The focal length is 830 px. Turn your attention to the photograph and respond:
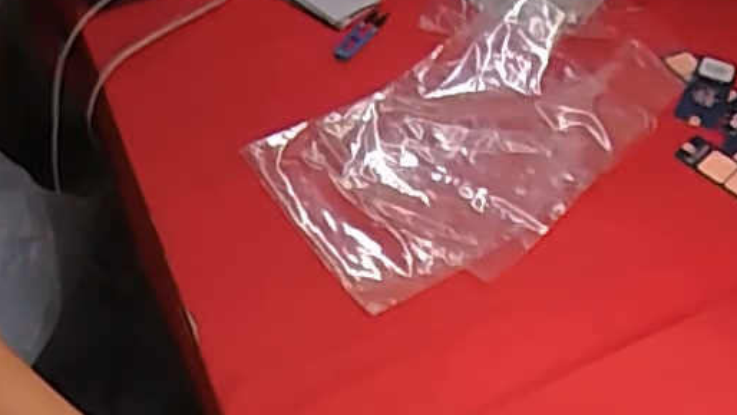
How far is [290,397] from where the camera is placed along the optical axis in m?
0.667

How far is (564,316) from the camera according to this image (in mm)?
728

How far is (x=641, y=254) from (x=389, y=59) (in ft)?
1.152

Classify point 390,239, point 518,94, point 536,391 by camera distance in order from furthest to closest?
point 518,94, point 390,239, point 536,391

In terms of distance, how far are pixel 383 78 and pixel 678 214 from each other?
33.8 centimetres

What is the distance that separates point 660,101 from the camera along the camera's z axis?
3.034ft

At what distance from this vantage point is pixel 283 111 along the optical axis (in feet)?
2.900

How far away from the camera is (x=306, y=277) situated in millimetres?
734

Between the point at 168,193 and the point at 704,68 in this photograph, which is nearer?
the point at 168,193

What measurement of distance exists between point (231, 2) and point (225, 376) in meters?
0.510

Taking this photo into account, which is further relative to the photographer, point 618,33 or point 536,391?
point 618,33

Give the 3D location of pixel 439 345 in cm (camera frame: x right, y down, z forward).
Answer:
(5.9, 11.5, 70.4)

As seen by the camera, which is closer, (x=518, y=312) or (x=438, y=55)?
(x=518, y=312)

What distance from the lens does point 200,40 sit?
0.958 m

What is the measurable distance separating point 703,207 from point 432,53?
32.2 cm

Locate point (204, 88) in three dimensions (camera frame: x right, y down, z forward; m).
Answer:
(-0.181, -0.131, 0.910)

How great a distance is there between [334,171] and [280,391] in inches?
9.46

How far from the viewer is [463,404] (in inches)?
26.48

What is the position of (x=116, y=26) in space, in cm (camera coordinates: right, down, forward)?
(-29.0, -20.8, 94.6)

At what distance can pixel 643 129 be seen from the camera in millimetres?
898

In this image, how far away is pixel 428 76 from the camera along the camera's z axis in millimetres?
897

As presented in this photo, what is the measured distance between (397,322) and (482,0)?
1.581 feet

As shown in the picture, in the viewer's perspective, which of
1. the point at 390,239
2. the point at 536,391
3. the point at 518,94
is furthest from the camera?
the point at 518,94
